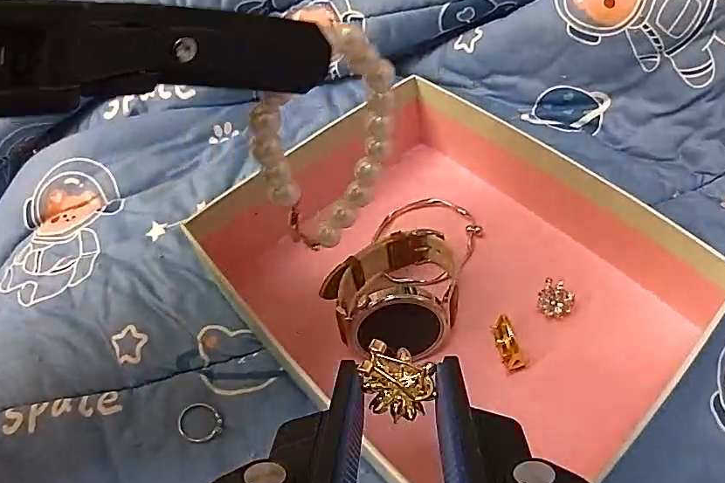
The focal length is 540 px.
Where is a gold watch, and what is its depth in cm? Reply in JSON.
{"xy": [403, 298], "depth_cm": 20.7}
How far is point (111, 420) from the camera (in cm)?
21.8
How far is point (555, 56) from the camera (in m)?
0.30
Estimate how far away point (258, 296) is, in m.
0.26
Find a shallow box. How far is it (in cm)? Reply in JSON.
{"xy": [622, 206], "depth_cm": 22.1}
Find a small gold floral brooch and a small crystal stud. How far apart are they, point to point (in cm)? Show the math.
Small gold floral brooch: at (399, 389), depth ≈ 12.1 cm
Small crystal stud: at (552, 298), depth ≈ 23.5 cm
Gap across the image ≈ 6.9 cm
Depth gap = 23.5 - 12.1 = 11.4 cm
Distance = sqrt(gap across the image^2 + depth gap^2) = sqrt(6.9^2 + 11.4^2) = 13.3 cm
